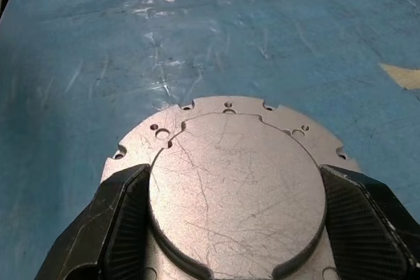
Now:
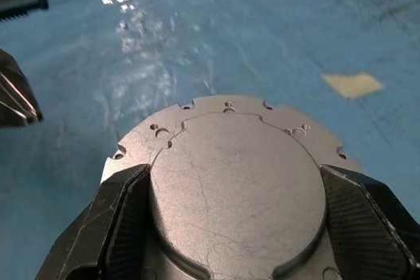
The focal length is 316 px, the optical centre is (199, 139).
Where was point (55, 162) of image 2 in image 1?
[97, 92]
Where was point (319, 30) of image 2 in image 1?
[379, 21]
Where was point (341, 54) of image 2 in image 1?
[400, 47]
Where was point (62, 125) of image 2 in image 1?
[105, 59]
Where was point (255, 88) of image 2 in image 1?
[311, 62]
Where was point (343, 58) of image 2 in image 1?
[401, 51]
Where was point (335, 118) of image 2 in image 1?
[390, 104]
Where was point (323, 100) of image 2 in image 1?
[379, 85]
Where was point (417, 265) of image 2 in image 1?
on the gripper
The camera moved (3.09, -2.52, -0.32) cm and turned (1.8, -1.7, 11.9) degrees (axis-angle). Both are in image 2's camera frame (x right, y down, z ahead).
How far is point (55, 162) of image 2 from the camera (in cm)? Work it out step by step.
In image 1: (97, 92)
Lens distortion: small
With the camera's turn undone = (97, 92) rotated by (-1.8, 1.7, -11.9) degrees = (101, 123)
Disparity in x = 101 − 55 = 46 px
Pixels from centre = 101 − 199 = -98 px
Depth = (focal length × move right − pixels from centre × move ahead) ÷ disparity = (316 × 3.09 − (-98) × (-0.32)) ÷ 46 = (976.44 − 31.36) ÷ 46 = 945.08 ÷ 46 = 20.5 cm
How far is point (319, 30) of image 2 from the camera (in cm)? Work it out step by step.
In image 1: (379, 21)
Lens distortion: small
With the camera's turn undone = (379, 21) rotated by (-1.8, 1.7, -11.9) degrees = (362, -5)
Disparity in x = 362 − 319 = 43 px
Pixels from centre = 362 − 199 = 163 px
Depth = (focal length × move right − pixels from centre × move ahead) ÷ disparity = (316 × 3.09 − 163 × (-0.32)) ÷ 43 = (976.44 − (-52.16)) ÷ 43 = 1028.6 ÷ 43 = 23.9 cm
